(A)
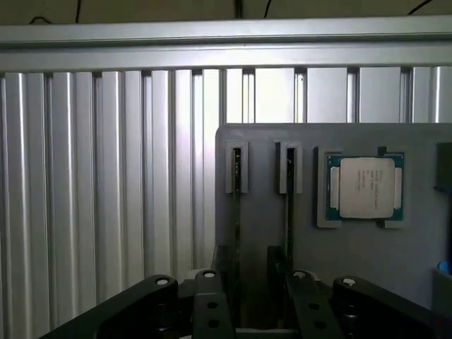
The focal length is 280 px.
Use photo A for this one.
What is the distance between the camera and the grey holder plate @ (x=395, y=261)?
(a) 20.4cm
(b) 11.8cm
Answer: (a) 20.4cm
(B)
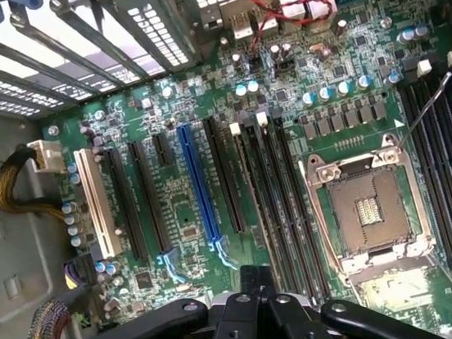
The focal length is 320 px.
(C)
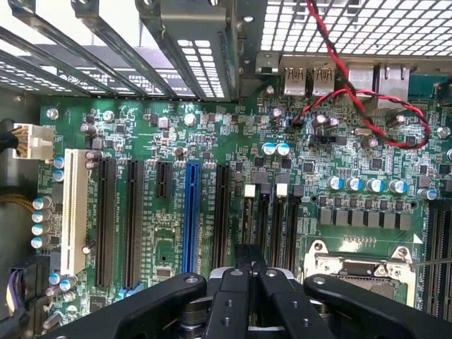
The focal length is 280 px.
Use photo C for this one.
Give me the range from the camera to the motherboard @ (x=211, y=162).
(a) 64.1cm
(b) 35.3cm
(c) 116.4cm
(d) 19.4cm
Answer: (d) 19.4cm
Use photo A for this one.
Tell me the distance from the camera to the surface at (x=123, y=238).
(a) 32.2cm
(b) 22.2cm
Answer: (b) 22.2cm
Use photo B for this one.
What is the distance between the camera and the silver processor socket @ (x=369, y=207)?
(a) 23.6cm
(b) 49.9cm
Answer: (a) 23.6cm
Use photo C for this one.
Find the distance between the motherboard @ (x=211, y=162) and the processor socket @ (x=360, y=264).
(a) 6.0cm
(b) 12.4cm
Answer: (b) 12.4cm
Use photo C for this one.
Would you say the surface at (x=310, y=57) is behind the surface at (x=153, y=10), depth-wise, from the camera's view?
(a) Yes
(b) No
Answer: (a) Yes
